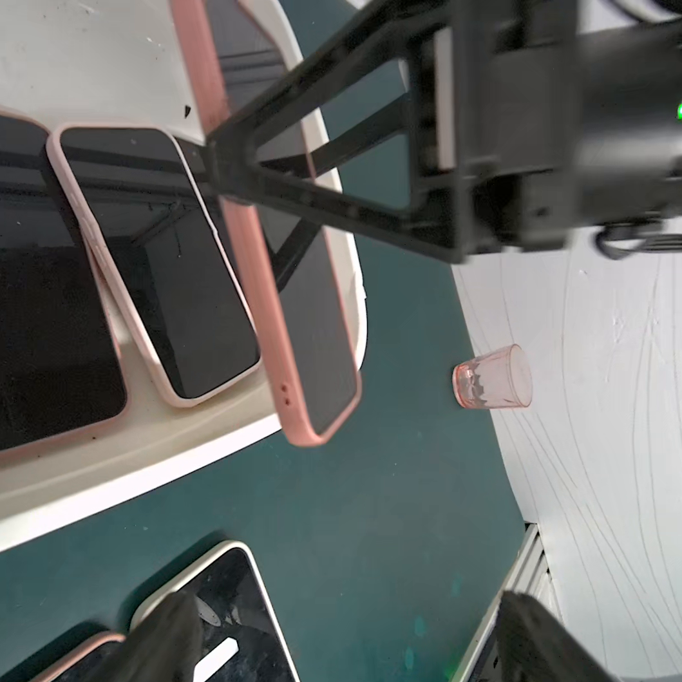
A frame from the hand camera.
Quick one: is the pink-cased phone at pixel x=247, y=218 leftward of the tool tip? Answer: Yes
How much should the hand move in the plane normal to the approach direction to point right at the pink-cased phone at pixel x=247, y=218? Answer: Left: 35 mm, up: 66 mm
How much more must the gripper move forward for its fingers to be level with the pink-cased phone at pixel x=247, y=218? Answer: 91 mm
